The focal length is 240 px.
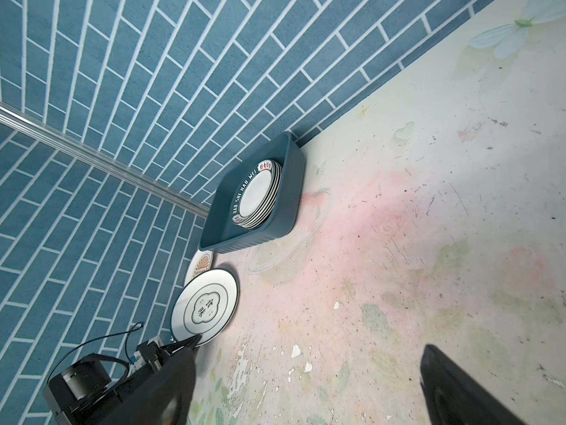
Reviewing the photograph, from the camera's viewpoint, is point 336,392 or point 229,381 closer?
point 336,392

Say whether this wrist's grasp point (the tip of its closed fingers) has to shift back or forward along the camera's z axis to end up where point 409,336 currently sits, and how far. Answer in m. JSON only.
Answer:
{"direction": "forward", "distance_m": 0.169}

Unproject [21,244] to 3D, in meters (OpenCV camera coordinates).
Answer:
(-0.619, 0.072, 0.628)

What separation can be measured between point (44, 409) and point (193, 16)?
2.692ft

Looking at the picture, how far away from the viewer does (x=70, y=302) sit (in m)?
0.643

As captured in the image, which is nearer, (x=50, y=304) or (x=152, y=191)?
(x=50, y=304)

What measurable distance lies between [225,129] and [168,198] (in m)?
0.381

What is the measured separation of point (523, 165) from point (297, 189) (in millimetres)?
373

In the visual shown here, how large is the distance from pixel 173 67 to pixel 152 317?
0.637 meters

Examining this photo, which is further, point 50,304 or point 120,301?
point 120,301

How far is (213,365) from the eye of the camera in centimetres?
53.6

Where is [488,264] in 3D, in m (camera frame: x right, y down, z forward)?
(0.219, 0.051, 0.233)

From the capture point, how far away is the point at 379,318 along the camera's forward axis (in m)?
0.298

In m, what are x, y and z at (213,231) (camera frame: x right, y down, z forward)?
(-0.197, 0.054, 0.713)

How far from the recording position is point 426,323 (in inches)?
10.01

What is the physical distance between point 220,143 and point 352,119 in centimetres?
38.0

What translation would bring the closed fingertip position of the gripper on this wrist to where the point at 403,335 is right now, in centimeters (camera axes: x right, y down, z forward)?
(13.6, 8.2, 17.6)

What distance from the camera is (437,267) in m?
0.270

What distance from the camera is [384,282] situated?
12.27 inches

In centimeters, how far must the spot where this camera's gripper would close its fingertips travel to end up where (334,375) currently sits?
27.5

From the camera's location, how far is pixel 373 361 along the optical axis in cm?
28.1

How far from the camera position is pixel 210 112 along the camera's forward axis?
628 millimetres

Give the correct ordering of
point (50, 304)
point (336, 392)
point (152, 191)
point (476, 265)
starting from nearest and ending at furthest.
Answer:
point (476, 265), point (336, 392), point (50, 304), point (152, 191)

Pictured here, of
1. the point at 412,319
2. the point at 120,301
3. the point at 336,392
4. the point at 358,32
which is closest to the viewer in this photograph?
the point at 412,319

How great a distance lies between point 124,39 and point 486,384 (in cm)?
75.4

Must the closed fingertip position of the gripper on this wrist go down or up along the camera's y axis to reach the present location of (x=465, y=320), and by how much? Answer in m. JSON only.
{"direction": "down", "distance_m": 0.051}

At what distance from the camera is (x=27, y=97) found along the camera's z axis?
0.663 m
